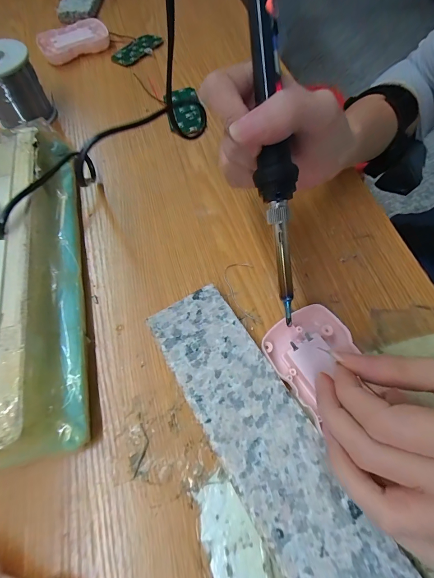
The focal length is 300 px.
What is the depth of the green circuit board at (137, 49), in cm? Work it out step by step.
Edge pixels: (114, 63), (159, 36)
Real span ≈ 6.9 cm
Span in the image = √((159 - 114)² + (63 - 36)²) = 52 px
Depth = focal length · real span / span in the image = 300 · 6.9 / 52 = 39.8 cm
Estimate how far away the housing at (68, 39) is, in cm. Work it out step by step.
Edge pixels: (41, 52), (107, 30)
Real span ≈ 9.3 cm
Span in the image = √((107 - 41)² + (52 - 30)²) = 70 px
Depth = focal length · real span / span in the image = 300 · 9.3 / 70 = 39.9 cm
